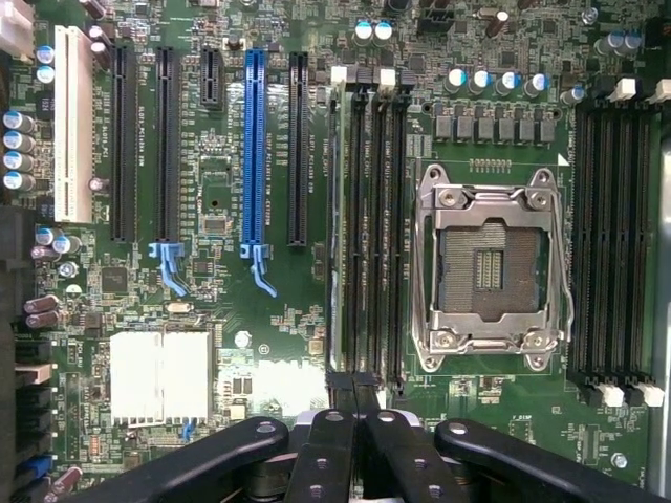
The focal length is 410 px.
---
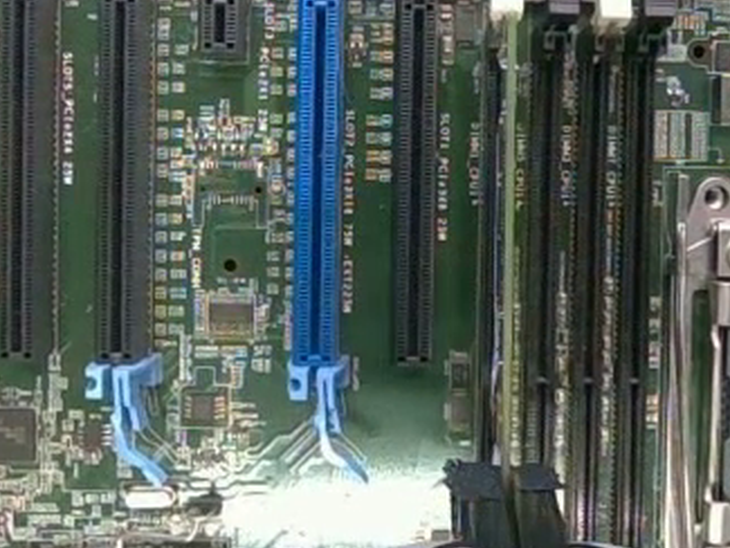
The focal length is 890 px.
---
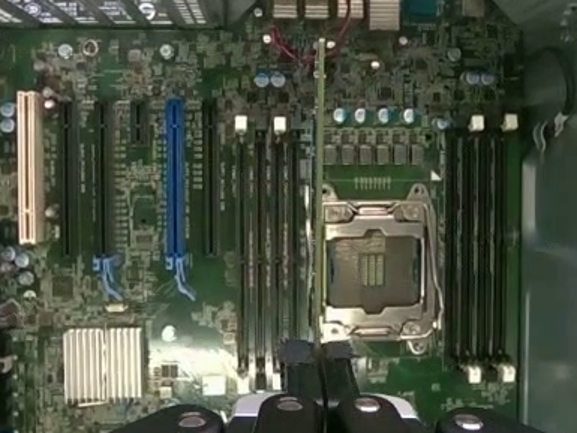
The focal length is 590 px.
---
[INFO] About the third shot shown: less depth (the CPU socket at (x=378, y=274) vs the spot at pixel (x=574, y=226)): The spot at pixel (x=574, y=226)
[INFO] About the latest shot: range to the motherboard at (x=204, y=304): 353 mm
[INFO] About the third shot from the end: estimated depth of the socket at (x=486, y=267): 206 mm
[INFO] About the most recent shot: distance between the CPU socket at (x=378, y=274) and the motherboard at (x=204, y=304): 104 mm
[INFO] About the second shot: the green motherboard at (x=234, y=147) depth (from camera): 197 mm
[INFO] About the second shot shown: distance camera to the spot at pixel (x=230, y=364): 201 mm
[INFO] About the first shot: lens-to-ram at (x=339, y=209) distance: 201 mm
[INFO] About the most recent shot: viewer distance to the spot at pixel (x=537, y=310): 346 mm
